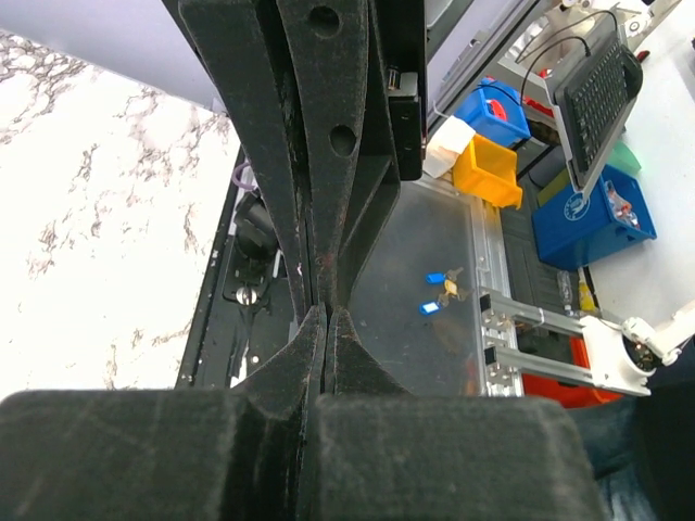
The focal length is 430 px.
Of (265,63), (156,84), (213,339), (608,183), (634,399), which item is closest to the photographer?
(265,63)

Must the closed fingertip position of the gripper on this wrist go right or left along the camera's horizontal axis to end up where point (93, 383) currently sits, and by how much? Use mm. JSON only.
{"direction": "left", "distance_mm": 306}

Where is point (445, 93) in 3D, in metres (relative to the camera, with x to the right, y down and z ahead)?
(0.165, -0.298, 0.735)

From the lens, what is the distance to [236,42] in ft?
0.37

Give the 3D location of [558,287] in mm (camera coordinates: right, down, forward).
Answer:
(1136, 117, 2308)

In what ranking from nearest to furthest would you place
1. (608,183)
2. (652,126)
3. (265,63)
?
(265,63), (608,183), (652,126)

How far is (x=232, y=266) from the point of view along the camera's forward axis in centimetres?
65.7

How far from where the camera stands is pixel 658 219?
6.995ft

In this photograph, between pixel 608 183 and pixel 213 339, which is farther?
pixel 608 183

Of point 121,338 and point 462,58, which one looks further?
point 462,58

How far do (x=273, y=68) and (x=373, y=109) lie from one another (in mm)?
40

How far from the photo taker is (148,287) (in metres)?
0.59

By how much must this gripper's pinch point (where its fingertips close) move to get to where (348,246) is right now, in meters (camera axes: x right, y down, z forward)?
(0.005, -0.026, 0.019)

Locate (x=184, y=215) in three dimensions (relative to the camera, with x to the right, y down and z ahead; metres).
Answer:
(-0.259, -0.078, 0.659)

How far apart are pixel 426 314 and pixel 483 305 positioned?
143 millimetres

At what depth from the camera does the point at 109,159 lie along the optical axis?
64.5 cm

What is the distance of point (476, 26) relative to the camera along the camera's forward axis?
655 mm

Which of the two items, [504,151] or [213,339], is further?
[504,151]

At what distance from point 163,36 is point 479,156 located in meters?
0.69

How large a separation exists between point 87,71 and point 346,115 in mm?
769

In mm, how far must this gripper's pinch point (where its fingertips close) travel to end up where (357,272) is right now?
32

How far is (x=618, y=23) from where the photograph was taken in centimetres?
77.9

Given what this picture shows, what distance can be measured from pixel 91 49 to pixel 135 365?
55.2 cm

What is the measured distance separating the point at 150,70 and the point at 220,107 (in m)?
0.13

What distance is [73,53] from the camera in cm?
72.2

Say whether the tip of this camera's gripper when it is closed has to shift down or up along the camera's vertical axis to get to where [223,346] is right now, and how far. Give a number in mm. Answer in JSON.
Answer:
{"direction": "down", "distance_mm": 96}

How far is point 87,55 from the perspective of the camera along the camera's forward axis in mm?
727
